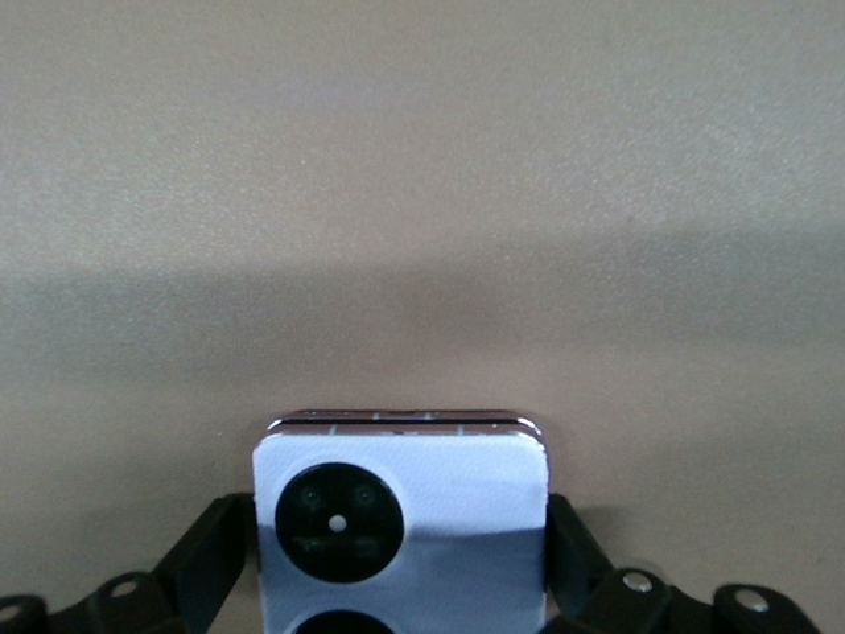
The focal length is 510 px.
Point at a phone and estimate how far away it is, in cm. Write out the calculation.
Location: (403, 518)
Endpoints: (258, 522), (544, 522)
Size in pixels = 544 - 258 = 286 px
Real size ≈ 7.1 cm
Depth = focal length * real size / size in pixels = 510 * 7.1 / 286 = 12.7 cm
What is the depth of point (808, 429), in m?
0.129
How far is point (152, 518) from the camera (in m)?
0.140
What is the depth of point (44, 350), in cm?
13.5
